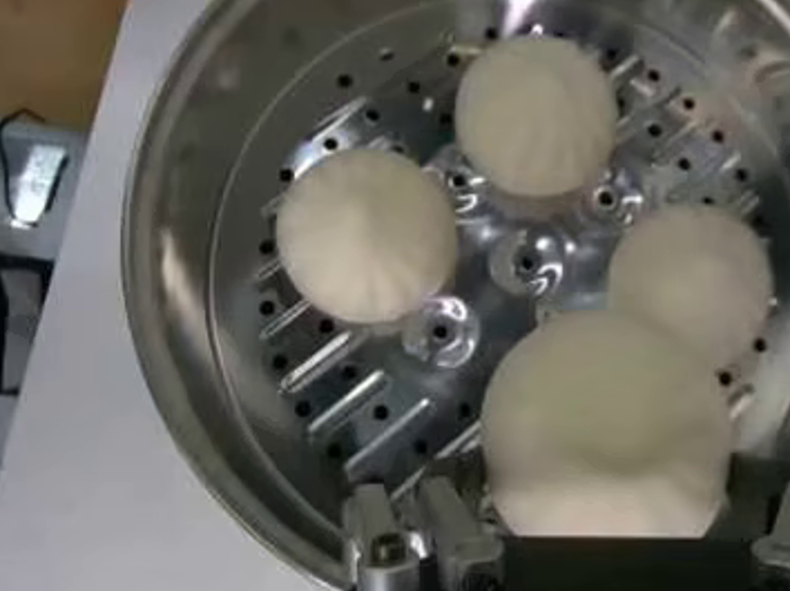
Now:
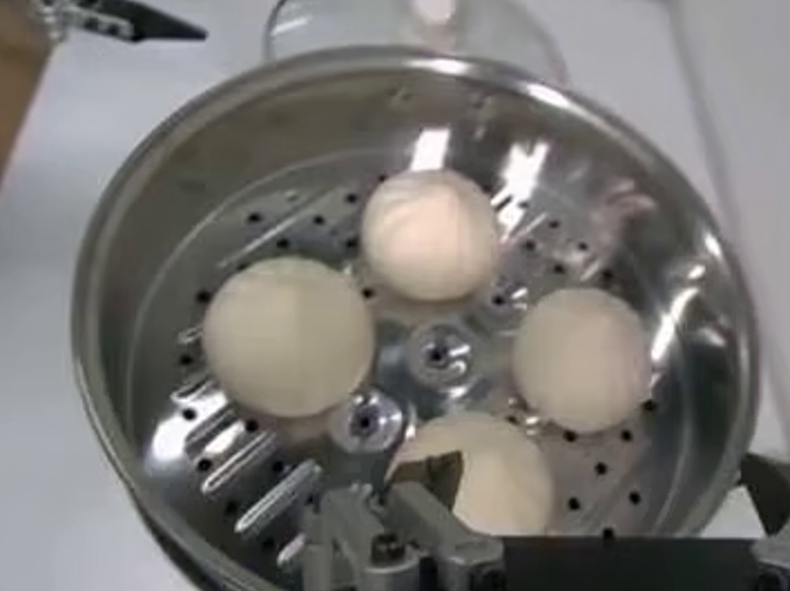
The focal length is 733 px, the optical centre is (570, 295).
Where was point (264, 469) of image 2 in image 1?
[336, 373]
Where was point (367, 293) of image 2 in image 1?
[456, 182]
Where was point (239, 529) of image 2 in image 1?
[310, 431]
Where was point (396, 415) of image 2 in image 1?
[474, 331]
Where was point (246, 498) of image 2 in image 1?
[318, 402]
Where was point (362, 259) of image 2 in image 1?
[454, 144]
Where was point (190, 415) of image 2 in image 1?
[267, 309]
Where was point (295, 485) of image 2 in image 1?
[365, 394]
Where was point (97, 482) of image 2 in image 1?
hidden
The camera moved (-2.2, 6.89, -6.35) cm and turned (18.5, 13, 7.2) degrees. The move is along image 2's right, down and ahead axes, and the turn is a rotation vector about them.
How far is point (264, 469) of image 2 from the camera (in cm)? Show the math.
In image 1: (336, 373)
Lens distortion: small
Corrected for the turn = (336, 373) rotated by (-18.5, -13, -7.2) degrees = (127, 705)
Shift in y = 705 − 469 = 236 px
Pixels from centre = 705 − 295 = 410 px
Depth = (focal length × move down − pixels from centre × move ahead) / shift = (733 × 6.89 − 410 × (-6.35)) / 236 = (5050.37 − (-2603.5)) / 236 = 7653.87 / 236 = 32.4 cm
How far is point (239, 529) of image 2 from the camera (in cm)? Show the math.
In image 1: (310, 431)
Lens distortion: small
Corrected for the turn = (310, 431) rotated by (-18.5, -13, -7.2) degrees = (88, 794)
Shift in y = 794 − 529 = 265 px
Pixels from centre = 794 − 295 = 499 px
Depth = (focal length × move down − pixels from centre × move ahead) / shift = (733 × 6.89 − 499 × (-6.35)) / 265 = (5050.37 − (-3168.65)) / 265 = 8219.02 / 265 = 31.0 cm
